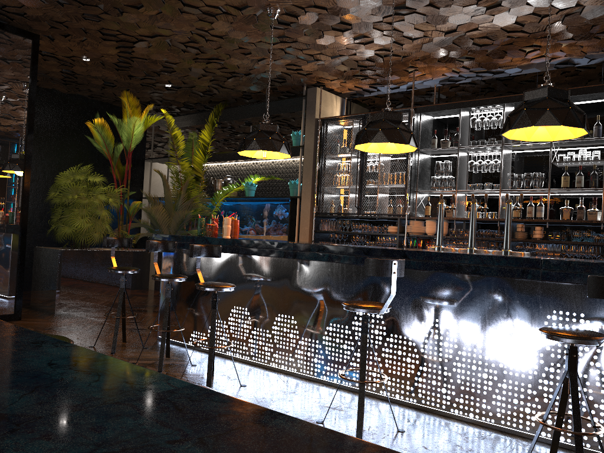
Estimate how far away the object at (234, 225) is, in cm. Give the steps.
Edge pixels: (235, 212), (234, 238)
Actual size ≈ 27.4 cm
Size in the image = √((235 - 234)² + (238 - 212)²) = 26 px
Focal length ≈ 520 px
Depth = focal length · actual size / size in the image = 520 · 27.4 / 26 = 548.0 cm
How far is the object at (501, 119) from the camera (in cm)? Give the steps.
Edge pixels: (501, 111), (501, 128)
Actual size ≈ 23.0 cm
Size in the image = 128 - 111 = 17 px
Depth = focal length · actual size / size in the image = 520 · 23.0 / 17 = 703.5 cm
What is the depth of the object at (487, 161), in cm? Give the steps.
Edge pixels: (488, 152), (486, 172)
Actual size ≈ 25.3 cm
Size in the image = √((488 - 486)² + (172 - 152)²) = 20 px
Depth = focal length · actual size / size in the image = 520 · 25.3 / 20 = 657.8 cm
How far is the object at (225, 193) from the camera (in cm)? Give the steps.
Edge pixels: (214, 193), (237, 193)
Actual size ≈ 43.7 cm
Size in the image = 237 - 214 = 23 px
Depth = focal length · actual size / size in the image = 520 · 43.7 / 23 = 988.0 cm
